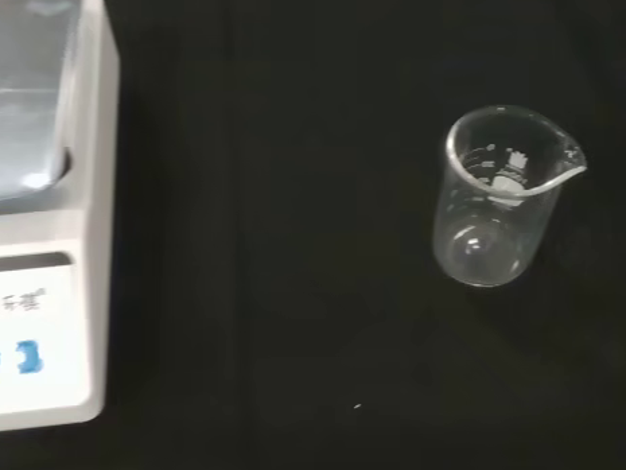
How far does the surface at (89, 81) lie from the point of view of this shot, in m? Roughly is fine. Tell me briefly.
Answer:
In camera coordinates, the surface at (89, 81) has a depth of 0.41 meters.
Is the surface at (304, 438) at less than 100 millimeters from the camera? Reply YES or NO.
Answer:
NO
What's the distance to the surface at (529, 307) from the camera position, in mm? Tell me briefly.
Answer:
The depth of the surface at (529, 307) is 403 millimeters.
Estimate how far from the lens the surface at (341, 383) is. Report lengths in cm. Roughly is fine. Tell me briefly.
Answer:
In this image, the depth of the surface at (341, 383) is roughly 38 centimeters.
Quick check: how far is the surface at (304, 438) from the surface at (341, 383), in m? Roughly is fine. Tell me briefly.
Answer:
A string stretched from the surface at (304, 438) to the surface at (341, 383) would measure 0.03 meters.
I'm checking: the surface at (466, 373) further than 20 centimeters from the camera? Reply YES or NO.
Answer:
YES
